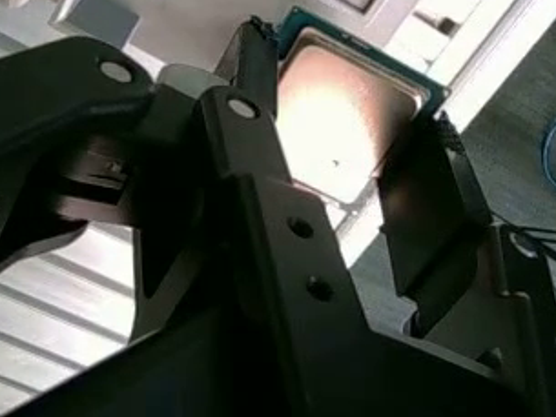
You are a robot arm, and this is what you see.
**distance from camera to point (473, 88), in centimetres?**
I'd say 36.0 centimetres.

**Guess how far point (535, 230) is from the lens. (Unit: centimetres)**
137.6 centimetres, roughly.

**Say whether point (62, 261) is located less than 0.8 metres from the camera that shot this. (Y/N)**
Y

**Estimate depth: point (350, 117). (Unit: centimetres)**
Roughly 14.9 centimetres.

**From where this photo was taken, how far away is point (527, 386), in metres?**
Looks like 0.087 metres.

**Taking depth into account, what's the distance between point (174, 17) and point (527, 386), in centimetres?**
That's roughly 28.6 centimetres.

